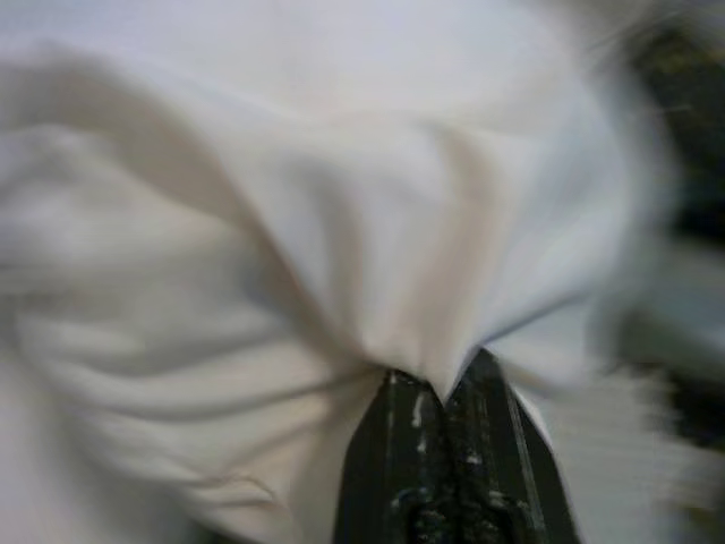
what is distance of the spot at pixel (246, 513) to the camera The spot at pixel (246, 513) lies at roughly 10.6 cm from the camera.
What's the camera's distance to the spot at pixel (320, 173)? The camera depth at the spot at pixel (320, 173) is 8.1 cm.
Relative to the camera, is the spot at pixel (414, 455) farther off than the spot at pixel (228, 511)? (Y/N) N
